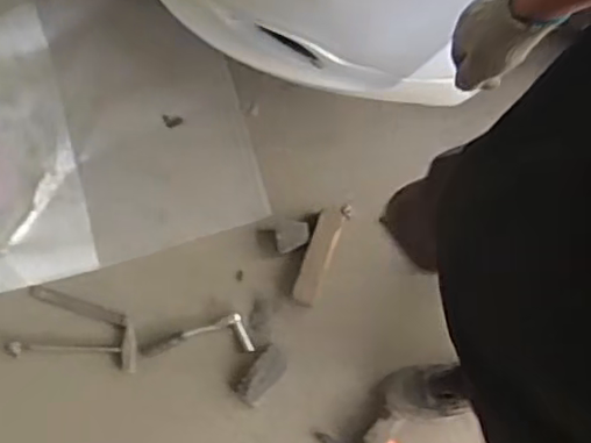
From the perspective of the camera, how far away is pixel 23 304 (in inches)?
55.98

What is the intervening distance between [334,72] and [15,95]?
0.72 meters

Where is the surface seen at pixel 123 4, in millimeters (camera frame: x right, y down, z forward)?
(-377, -478, 1624)

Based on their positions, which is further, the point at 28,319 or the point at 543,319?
the point at 28,319

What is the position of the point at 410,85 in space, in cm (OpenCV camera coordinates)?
(19.0, -22.5, 119.9)

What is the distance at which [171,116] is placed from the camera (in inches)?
60.37

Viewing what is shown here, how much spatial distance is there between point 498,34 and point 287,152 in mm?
854

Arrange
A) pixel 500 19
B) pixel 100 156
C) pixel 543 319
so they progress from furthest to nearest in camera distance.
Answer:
pixel 100 156, pixel 500 19, pixel 543 319

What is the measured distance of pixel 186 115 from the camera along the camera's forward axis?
5.037 feet

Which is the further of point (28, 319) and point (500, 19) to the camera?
point (28, 319)

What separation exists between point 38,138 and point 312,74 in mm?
611

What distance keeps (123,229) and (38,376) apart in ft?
1.07

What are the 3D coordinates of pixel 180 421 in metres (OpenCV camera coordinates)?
(-0.217, 0.379, 1.361)

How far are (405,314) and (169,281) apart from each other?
0.48m

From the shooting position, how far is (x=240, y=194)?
1.49 m

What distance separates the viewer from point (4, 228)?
4.821ft

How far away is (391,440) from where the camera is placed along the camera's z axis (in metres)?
1.32

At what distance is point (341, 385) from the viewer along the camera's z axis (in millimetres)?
1399

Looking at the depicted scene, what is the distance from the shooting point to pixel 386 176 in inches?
59.01

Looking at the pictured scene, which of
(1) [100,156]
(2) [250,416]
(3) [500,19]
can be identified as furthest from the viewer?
(1) [100,156]

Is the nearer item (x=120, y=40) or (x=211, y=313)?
(x=211, y=313)

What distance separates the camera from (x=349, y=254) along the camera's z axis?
1469 mm

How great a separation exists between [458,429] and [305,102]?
0.73 metres
